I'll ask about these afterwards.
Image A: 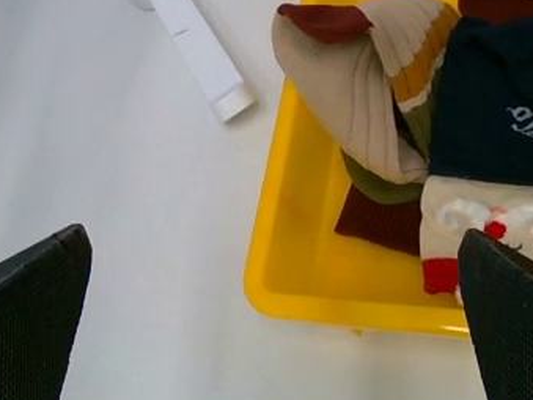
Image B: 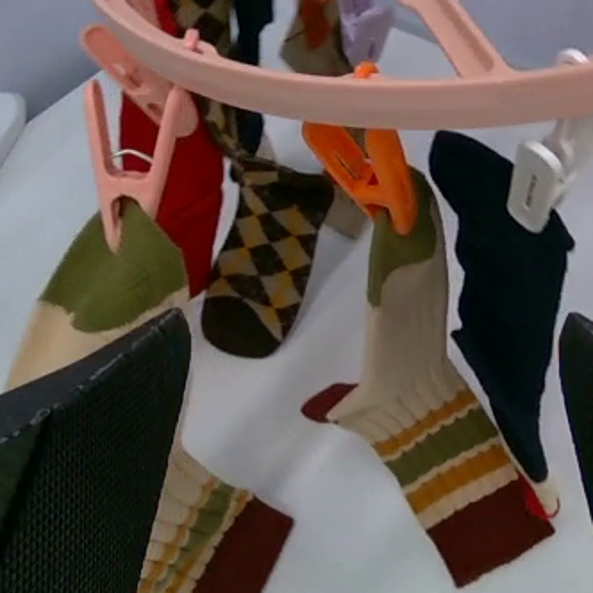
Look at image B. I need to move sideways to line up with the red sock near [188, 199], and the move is 12.5 cm left.
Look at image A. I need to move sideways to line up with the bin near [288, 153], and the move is 0.5 cm right.
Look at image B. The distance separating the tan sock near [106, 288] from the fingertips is 13.1 cm.
